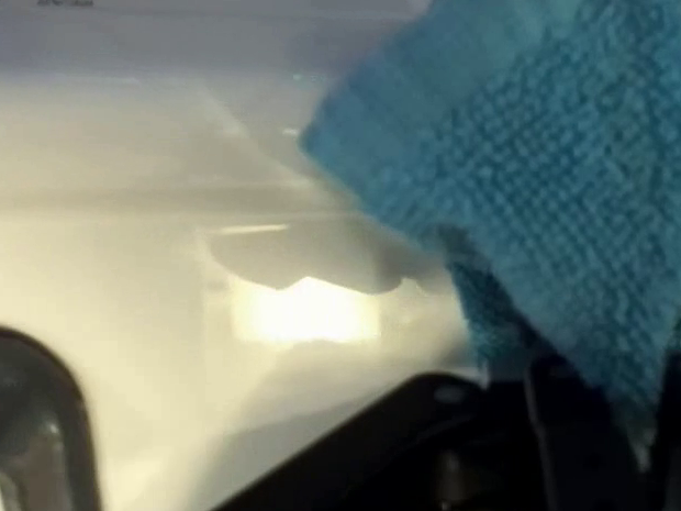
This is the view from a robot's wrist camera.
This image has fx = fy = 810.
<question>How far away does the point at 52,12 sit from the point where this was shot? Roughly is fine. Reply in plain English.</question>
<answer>Measured from the camera, the point at 52,12 is 17 centimetres away.</answer>
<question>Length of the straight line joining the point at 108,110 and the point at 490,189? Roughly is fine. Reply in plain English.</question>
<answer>A string stretched from the point at 108,110 to the point at 490,189 would measure 7 centimetres.</answer>
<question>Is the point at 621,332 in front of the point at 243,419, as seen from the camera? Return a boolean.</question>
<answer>True</answer>
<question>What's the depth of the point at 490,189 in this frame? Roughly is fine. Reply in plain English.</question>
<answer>In this image, the depth of the point at 490,189 is roughly 13 centimetres.</answer>
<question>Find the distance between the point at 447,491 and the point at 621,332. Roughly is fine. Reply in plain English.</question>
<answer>distance from the point at 447,491 to the point at 621,332 is roughly 4 centimetres</answer>
